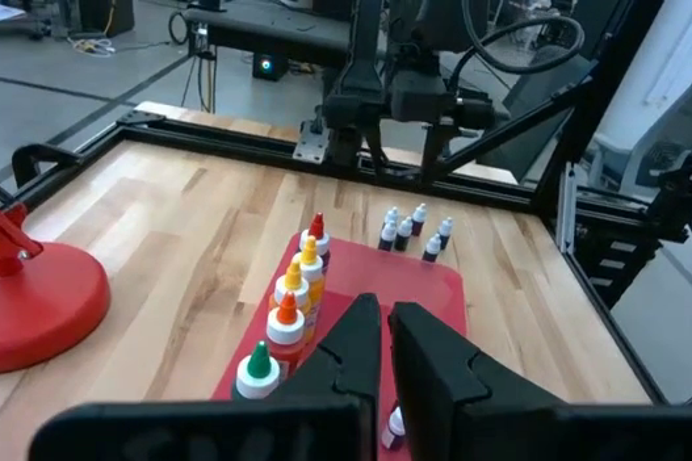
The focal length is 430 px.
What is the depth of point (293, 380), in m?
0.06
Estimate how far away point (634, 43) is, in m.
0.57
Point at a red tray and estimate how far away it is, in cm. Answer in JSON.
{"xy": [405, 280], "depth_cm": 52.9}
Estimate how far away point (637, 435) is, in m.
0.04
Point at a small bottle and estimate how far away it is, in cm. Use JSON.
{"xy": [259, 372], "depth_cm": 26.6}
